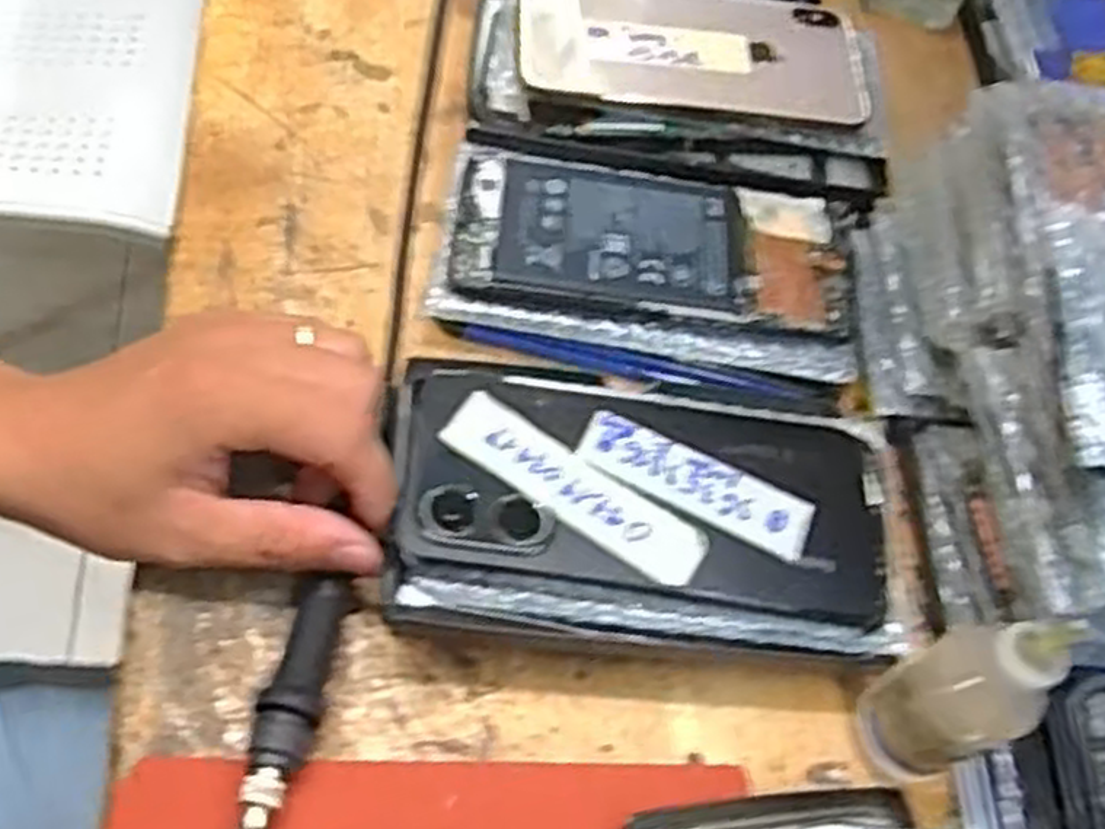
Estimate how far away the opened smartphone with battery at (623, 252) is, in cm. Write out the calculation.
Endpoints: (451, 217), (848, 273)
Real size ≈ 16.6 cm
Size in pixels = √((848 − 451)² + (273 − 217)²) = 401 px
Focal length ≈ 1100 px
Distance = focal length × real size / size in pixels = 1100 × 16.6 / 401 = 45.5 cm
